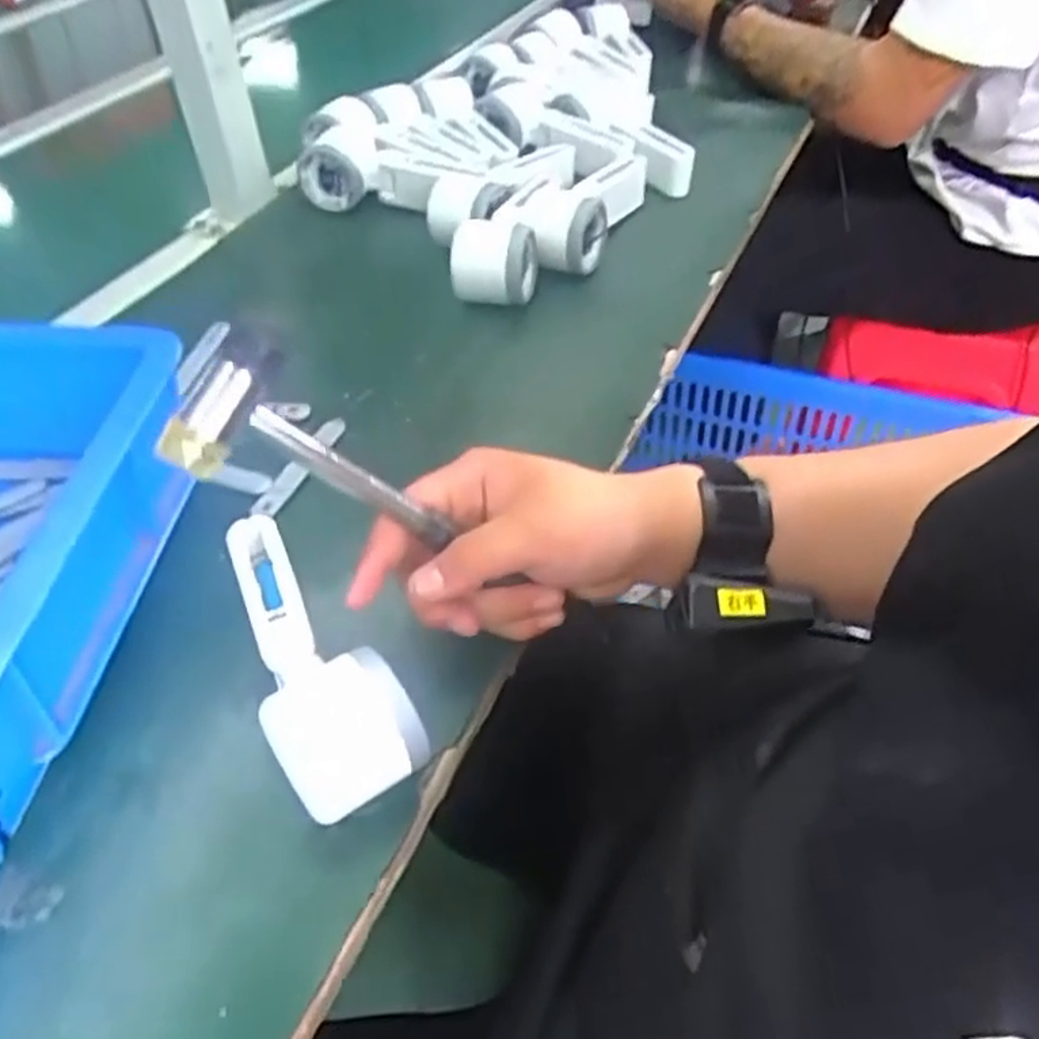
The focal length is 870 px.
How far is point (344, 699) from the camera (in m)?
0.387
